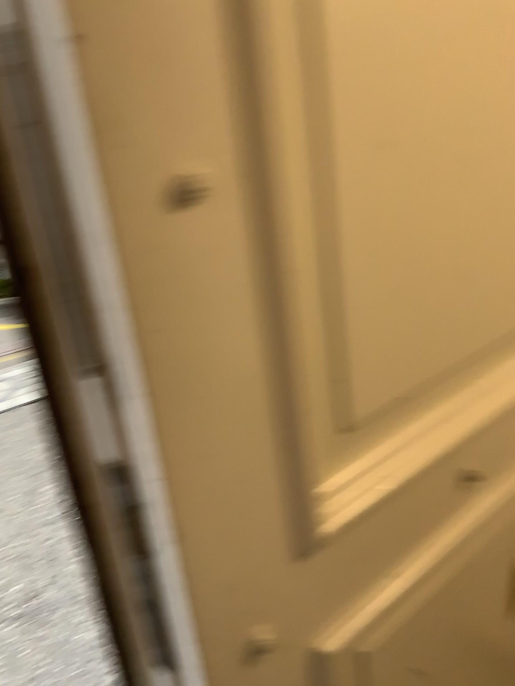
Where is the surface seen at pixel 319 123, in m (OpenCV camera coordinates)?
(0.06, -0.19, 0.50)

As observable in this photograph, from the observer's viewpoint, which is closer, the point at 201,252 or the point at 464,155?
the point at 201,252

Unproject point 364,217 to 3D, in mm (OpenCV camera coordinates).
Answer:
(110, -121, 577)

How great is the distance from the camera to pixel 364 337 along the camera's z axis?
67 centimetres

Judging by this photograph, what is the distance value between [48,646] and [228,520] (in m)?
1.87

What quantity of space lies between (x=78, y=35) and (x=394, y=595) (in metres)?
0.64

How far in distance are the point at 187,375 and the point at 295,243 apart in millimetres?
136

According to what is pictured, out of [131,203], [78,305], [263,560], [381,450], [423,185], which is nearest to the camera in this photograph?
[131,203]

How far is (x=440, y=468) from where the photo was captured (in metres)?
0.61

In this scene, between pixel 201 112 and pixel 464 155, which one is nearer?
pixel 201 112

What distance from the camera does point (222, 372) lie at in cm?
45

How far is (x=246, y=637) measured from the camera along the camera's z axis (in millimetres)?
527

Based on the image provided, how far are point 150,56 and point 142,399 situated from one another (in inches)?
9.6

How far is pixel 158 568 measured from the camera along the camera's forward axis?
497mm

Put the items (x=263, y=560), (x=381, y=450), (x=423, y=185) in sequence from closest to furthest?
(x=263, y=560) → (x=423, y=185) → (x=381, y=450)

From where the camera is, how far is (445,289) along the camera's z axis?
57 centimetres

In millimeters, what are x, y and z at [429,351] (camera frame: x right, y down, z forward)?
(187, 17, 612)

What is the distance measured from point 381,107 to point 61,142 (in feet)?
1.13

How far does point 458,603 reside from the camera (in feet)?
2.56

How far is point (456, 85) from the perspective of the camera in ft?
1.76

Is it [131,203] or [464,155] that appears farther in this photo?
[464,155]

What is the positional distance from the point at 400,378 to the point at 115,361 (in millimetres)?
346

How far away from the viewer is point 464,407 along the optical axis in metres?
0.61
